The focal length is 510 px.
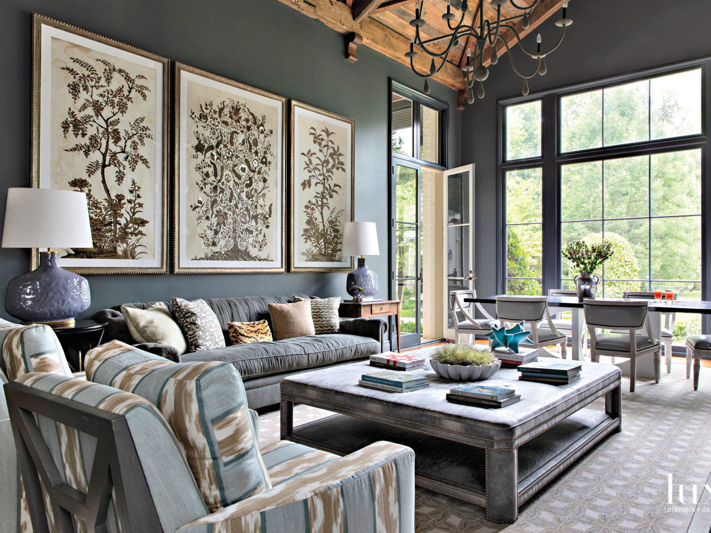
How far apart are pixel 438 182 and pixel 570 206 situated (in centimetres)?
180

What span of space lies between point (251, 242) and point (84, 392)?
3.54m

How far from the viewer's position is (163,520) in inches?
36.5

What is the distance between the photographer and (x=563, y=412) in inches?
91.2

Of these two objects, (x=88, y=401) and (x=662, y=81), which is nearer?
(x=88, y=401)

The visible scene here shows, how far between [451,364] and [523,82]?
5946 millimetres

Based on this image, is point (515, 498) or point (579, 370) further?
point (579, 370)

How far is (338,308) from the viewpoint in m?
4.82

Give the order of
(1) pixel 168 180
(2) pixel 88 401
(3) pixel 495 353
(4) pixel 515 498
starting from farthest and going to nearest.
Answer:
(1) pixel 168 180
(3) pixel 495 353
(4) pixel 515 498
(2) pixel 88 401

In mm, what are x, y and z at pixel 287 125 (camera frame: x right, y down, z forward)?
(-651, -1352, 4862)

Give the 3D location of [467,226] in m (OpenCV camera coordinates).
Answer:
(1.55, -0.55, 6.95)

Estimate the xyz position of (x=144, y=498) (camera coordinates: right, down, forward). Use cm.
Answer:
(-37, 41, 90)

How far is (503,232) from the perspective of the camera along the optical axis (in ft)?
23.6

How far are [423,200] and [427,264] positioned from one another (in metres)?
0.92

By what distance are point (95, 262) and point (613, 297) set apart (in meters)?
5.79

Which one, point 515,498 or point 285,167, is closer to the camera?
point 515,498

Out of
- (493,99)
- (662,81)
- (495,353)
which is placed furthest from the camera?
(493,99)

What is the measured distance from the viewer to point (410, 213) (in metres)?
6.51

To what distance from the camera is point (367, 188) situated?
5.85 meters

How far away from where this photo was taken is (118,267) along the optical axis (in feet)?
11.9

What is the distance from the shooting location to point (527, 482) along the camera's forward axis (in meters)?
2.08

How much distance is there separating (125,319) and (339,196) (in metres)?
2.73

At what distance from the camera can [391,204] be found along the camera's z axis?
243 inches
